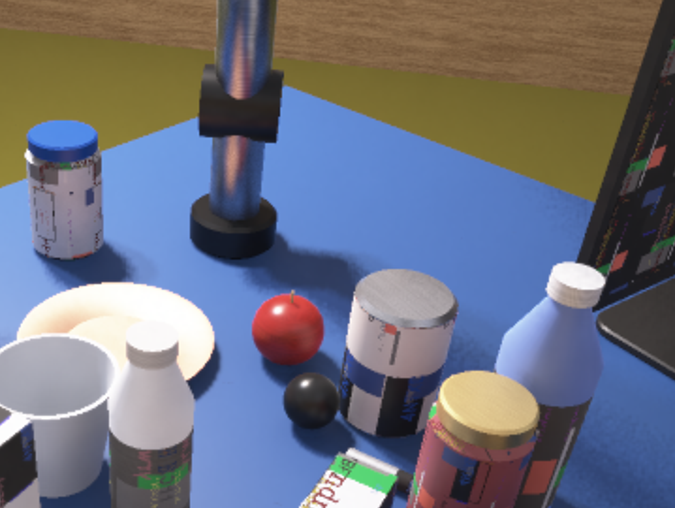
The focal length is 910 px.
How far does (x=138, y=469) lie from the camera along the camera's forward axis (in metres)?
0.522

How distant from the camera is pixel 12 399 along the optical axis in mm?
606

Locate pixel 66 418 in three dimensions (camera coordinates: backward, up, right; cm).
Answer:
(-54.5, -10.2, -16.8)

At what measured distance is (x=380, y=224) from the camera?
3.230 feet

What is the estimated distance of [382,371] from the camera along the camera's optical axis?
0.658 m

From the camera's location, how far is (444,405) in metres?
0.543

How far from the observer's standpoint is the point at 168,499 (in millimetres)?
540

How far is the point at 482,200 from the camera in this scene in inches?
41.79

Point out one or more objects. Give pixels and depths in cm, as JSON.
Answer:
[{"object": "jar", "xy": [470, 469], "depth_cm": 54.0}, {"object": "bottle", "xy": [555, 381], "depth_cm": 56.4}]

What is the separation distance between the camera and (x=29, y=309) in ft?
2.541
